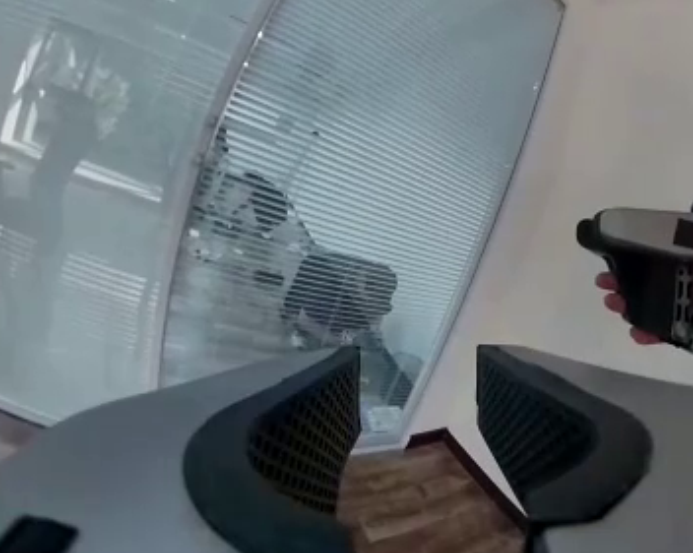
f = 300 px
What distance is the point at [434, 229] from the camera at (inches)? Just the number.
42.9
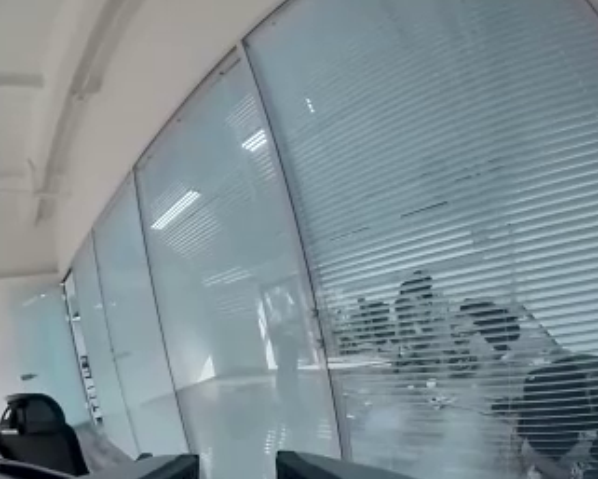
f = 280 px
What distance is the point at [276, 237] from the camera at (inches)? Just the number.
41.6
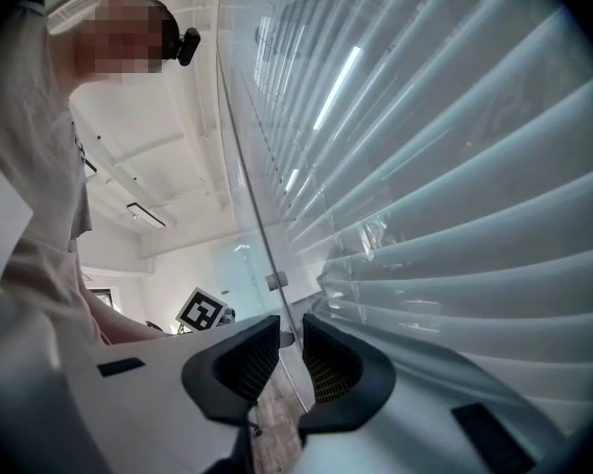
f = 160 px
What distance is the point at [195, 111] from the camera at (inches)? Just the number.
63.5
